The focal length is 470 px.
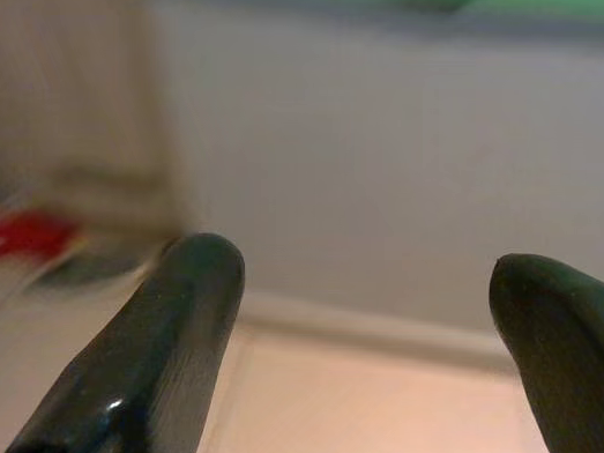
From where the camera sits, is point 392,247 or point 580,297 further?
point 392,247

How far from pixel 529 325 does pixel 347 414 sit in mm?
793

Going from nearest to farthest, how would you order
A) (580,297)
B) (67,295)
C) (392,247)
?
(580,297), (392,247), (67,295)

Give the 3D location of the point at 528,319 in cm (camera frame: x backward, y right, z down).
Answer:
(-8.4, 4.1, 1.7)

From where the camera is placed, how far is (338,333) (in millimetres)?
905

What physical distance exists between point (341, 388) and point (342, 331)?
10.8 cm

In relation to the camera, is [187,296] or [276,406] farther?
[276,406]

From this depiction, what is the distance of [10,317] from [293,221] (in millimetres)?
571

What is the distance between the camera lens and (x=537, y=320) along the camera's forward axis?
81 mm

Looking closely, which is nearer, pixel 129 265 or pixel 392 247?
pixel 392 247

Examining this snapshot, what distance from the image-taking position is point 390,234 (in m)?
0.750

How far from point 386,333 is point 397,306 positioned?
0.067 metres

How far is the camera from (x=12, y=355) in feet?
2.830

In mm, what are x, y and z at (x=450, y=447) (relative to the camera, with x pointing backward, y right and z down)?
(-777, 249, 370)

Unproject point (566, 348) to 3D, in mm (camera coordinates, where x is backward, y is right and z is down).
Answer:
(-72, 41, 19)

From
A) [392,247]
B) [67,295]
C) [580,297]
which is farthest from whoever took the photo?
[67,295]

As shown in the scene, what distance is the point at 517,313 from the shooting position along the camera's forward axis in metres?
0.088

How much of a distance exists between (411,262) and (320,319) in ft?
0.748

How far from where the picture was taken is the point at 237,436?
800 mm

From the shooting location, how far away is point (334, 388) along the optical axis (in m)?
0.841

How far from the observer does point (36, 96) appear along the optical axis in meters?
0.851

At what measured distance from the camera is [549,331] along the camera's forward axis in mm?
77

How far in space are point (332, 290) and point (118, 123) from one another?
0.484 metres
